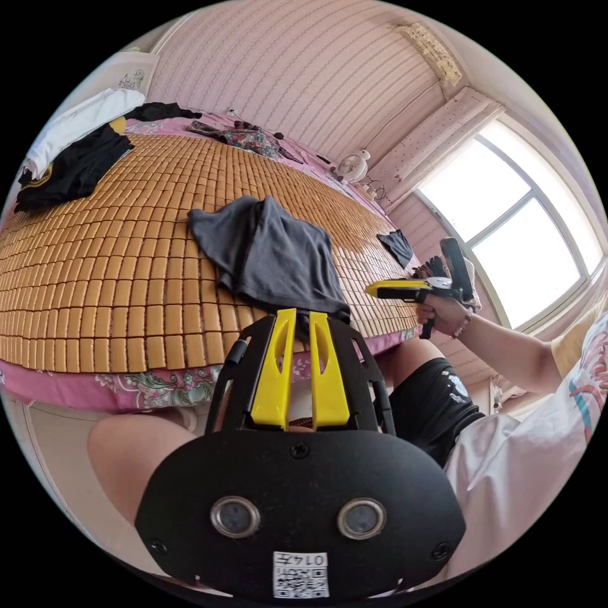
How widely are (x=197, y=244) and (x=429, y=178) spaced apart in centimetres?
275.4

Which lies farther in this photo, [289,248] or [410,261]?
[410,261]

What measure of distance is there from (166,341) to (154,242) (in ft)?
0.616

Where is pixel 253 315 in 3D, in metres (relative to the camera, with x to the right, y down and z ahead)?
(-0.086, 0.010, 0.287)

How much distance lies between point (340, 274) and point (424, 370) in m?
0.391

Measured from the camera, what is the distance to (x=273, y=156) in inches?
31.10

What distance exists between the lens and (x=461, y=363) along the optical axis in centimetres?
151.1

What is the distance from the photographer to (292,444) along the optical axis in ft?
0.155

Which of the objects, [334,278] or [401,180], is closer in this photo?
[334,278]

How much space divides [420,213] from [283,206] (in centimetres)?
219.3

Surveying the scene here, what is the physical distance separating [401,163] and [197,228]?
110.57 inches

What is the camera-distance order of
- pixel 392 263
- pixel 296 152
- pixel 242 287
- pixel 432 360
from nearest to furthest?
pixel 242 287 → pixel 432 360 → pixel 392 263 → pixel 296 152

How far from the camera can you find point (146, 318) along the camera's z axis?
7.38 inches

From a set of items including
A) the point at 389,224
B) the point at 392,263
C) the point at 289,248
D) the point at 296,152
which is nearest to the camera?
the point at 289,248

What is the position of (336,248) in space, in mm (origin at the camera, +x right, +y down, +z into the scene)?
(104, -204, 574)

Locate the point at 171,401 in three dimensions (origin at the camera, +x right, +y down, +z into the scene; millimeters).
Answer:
(-184, 127, 184)

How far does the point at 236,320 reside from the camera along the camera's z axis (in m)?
0.267

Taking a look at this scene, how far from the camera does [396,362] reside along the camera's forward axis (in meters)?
0.596

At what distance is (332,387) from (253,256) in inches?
12.50

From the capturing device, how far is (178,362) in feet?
0.631

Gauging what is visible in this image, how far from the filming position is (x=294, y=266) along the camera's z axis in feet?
1.290

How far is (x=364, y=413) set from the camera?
0.203ft

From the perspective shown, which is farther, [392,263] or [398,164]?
[398,164]
